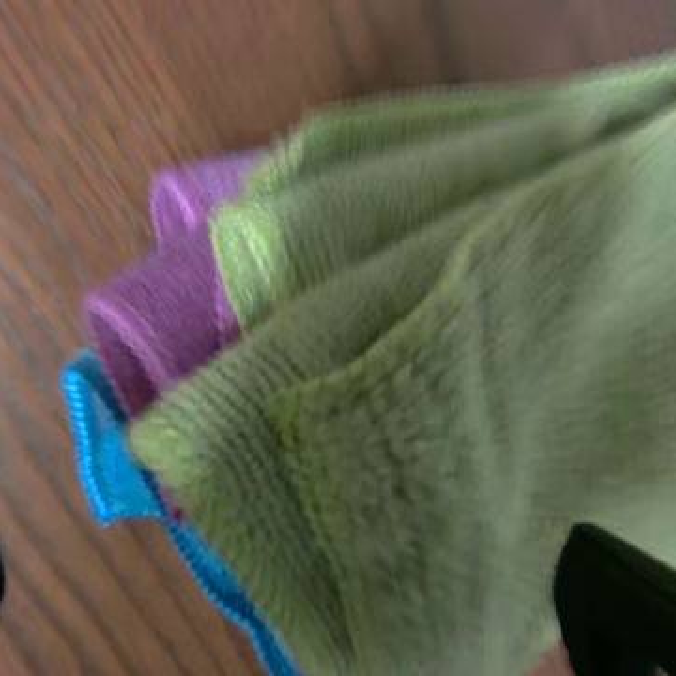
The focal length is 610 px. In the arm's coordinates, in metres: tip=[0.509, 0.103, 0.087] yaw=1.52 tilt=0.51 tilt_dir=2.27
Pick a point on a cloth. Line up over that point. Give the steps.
Cloth: at (121, 487)
Going straight down, the gripper lands at: (149, 417)
Offset right in the image ≈ -0.010 m
Offset up in the image ≈ -0.018 m
Image right, in the arm's axes = (cos(yaw), sin(yaw)) = (cos(1.52), sin(1.52)) = (0.051, 0.999)
Image up, in the arm's axes = (-sin(yaw), cos(yaw)) = (-0.999, 0.051)
Move = offset right * image right + offset up * image up = -0.010 * (0.051, 0.999) + (-0.018) * (-0.999, 0.051) = (0.017, -0.011) m
Goal = tip + move = (0.509, 0.103) + (0.017, -0.011) = (0.526, 0.092) m
Distance to move = sqrt(0.017^2 + (-0.011)^2) = 0.02025 m
Lined up before the move (within 0.02 m)? 0.02025 >= 0.02, so no
